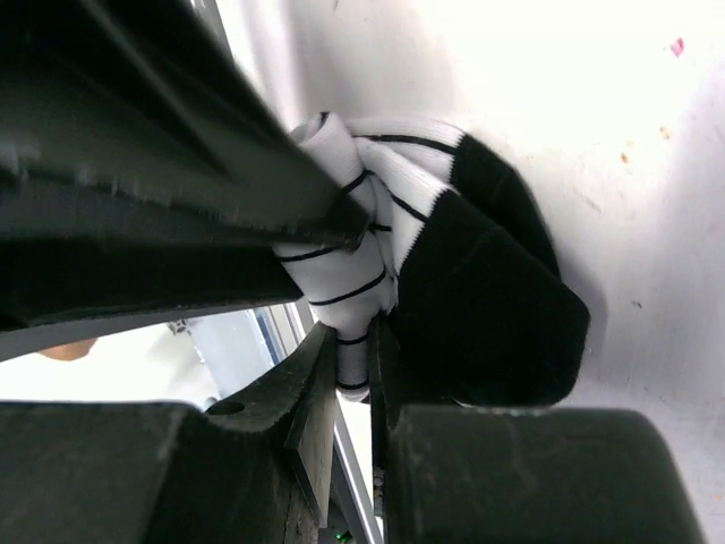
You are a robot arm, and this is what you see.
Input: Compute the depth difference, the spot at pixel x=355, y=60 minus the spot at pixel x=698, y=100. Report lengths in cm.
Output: ~5.4 cm
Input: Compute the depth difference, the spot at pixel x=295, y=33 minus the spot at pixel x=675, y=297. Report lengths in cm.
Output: ~5.5 cm
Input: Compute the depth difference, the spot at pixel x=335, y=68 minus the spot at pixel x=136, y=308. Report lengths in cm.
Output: ~2.9 cm
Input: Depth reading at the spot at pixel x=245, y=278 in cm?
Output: ~11.8 cm
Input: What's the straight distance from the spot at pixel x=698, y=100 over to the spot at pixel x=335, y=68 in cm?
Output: ~9.0 cm
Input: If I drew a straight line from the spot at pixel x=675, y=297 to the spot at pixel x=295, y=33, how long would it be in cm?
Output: ~12.1 cm
